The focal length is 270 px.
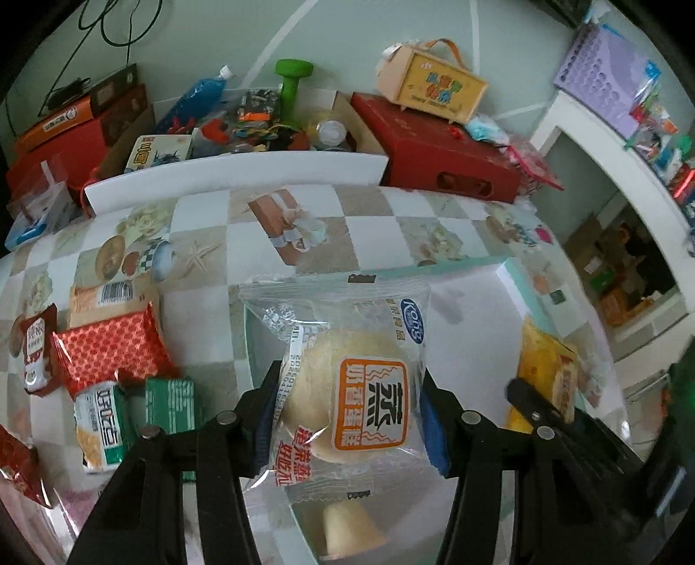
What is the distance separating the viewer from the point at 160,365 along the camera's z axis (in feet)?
0.515

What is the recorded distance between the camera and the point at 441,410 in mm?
82

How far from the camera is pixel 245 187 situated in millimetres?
277

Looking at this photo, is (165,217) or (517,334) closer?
(165,217)

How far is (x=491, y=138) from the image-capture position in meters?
0.456

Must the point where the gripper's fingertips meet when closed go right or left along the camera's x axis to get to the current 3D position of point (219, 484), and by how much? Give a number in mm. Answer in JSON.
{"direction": "left", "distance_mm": 31}

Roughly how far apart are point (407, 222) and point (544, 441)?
280 mm

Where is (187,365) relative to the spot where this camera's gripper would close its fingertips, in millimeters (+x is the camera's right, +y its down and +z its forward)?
(-123, 17, 46)

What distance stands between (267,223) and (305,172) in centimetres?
9.6

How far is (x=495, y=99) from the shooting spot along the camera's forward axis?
19.75 inches

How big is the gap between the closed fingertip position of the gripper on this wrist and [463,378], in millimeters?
143

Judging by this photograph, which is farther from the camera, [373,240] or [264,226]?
[373,240]

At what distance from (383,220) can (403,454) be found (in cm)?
25.5

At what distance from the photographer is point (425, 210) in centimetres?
32.1

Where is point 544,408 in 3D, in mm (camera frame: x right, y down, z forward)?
(124, 69, 123)

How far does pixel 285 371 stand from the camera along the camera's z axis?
0.315 feet

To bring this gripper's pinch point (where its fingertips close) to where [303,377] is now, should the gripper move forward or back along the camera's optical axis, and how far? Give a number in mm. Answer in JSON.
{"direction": "back", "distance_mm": 40}

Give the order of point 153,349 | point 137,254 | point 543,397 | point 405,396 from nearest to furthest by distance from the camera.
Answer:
1. point 405,396
2. point 543,397
3. point 153,349
4. point 137,254

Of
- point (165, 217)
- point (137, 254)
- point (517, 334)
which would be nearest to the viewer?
point (137, 254)

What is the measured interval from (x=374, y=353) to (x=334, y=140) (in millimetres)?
360

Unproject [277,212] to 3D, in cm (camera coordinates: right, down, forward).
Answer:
(-7.2, -9.0, 26.2)

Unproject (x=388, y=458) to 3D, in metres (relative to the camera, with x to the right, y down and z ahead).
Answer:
(0.016, 0.060, 0.087)

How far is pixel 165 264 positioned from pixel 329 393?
8.48 inches

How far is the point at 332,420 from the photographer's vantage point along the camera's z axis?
8.0cm

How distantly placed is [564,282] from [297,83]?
0.584 meters

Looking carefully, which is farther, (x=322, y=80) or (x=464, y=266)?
(x=322, y=80)

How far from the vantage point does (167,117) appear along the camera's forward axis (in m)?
0.339
